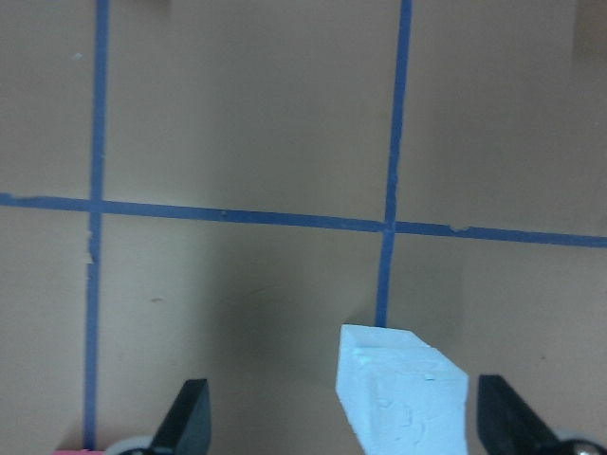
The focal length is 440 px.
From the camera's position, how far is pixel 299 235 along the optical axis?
0.397 metres

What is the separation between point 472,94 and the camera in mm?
404

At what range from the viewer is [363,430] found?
307mm

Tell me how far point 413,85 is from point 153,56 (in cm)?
23.1

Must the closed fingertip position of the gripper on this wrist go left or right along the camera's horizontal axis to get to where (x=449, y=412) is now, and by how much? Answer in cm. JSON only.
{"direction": "right", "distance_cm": 8.4}

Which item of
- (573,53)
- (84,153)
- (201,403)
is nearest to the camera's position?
(201,403)

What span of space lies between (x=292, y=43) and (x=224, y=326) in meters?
0.260

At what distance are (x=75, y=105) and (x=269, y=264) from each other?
0.216 metres

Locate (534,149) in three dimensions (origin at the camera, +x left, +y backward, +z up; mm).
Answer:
(-213, -412, 73)

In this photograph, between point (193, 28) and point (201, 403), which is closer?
point (201, 403)

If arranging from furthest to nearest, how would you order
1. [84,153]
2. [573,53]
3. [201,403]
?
1. [573,53]
2. [84,153]
3. [201,403]

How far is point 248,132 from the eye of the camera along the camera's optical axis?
1.275 ft

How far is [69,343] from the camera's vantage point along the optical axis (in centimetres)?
38.3

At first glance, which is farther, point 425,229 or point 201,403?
point 425,229

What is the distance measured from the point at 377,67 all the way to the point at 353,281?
195mm

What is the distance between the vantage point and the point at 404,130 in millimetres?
400

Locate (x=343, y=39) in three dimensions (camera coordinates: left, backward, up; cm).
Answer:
(-3.2, -39.1, 16.7)

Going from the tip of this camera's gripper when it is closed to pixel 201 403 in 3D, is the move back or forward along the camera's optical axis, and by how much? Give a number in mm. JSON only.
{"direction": "back", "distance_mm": 25}

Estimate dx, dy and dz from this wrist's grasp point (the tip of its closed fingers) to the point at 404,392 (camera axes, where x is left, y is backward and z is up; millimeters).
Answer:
(-53, -135, -54)

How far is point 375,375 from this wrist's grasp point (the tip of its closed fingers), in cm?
14.6

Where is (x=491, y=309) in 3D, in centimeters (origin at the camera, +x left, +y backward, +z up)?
(-17.5, -41.6, -7.9)

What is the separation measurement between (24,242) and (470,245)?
15.67 inches

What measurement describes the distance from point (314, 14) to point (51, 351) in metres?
0.375

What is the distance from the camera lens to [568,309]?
1.387 ft

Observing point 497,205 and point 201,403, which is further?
point 497,205

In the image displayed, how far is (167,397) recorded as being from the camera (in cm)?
39.3

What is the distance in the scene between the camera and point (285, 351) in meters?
0.401
